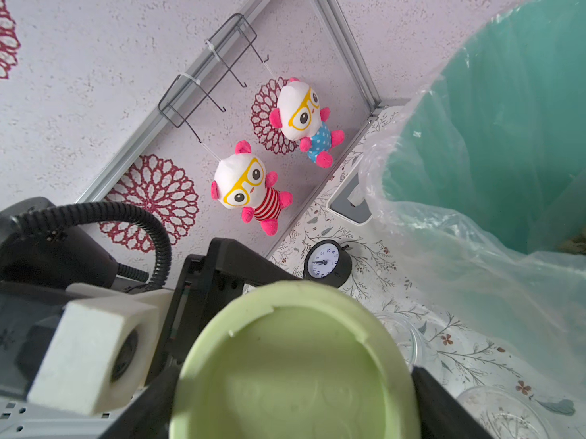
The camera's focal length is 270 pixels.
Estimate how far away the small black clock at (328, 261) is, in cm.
53.4
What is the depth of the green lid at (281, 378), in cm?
8.0
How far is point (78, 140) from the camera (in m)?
0.50
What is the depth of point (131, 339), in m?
0.09
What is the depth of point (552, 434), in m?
0.26
